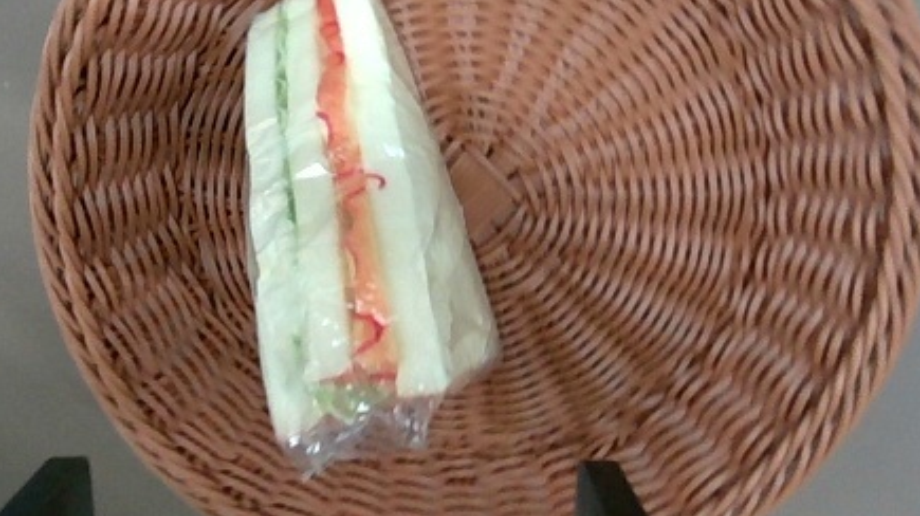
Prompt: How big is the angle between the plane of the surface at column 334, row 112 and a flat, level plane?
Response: around 44°

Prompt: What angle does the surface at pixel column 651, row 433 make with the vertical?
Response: around 34°

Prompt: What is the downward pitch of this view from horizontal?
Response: around 72°

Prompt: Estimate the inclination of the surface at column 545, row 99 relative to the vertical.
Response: around 85°

